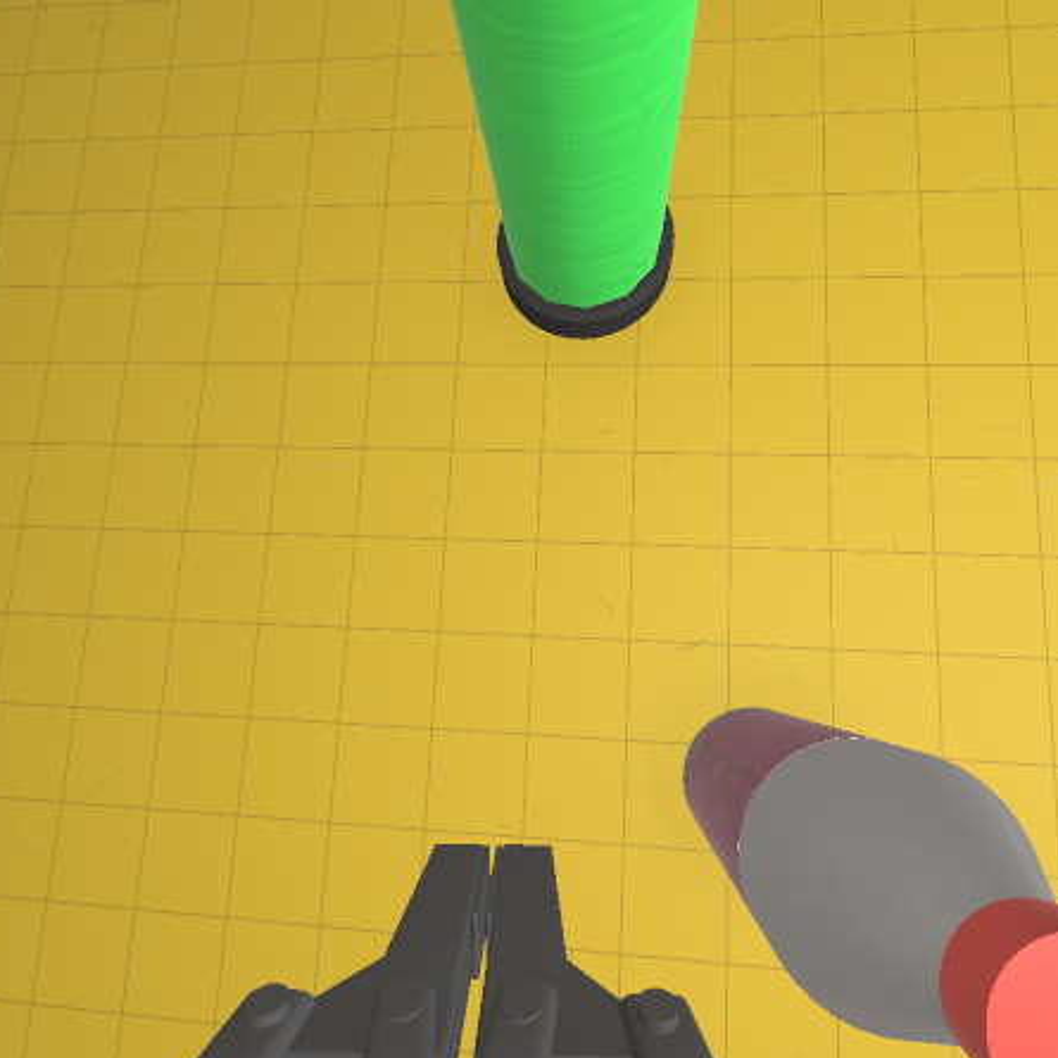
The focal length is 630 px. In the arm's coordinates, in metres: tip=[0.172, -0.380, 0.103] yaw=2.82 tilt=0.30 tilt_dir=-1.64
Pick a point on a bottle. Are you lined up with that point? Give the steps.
Bottle: at (923, 911)
Going straight down, the gripper lands at: (563, 736)
Offset right in the image ≈ 0.077 m
Offset up in the image ≈ -0.011 m
Image right, in the arm's axes = (cos(yaw), sin(yaw)) = (cos(2.82), sin(2.82)) = (-0.949, 0.316)
Image up, in the arm's axes = (-sin(yaw), cos(yaw)) = (-0.316, -0.949)
Move = offset right × image right + offset up × image up = 0.077 × (-0.949, 0.316) + (-0.011) × (-0.316, -0.949) = (-0.070, 0.035) m
New position = tip + move = (0.172, -0.380) + (-0.070, 0.035) = (0.102, -0.345) m
Distance to move = √((-0.070)² + 0.035²) = 0.078 m
Lined up (within 0.02 m)? 0.078 ≥ 0.02, so no
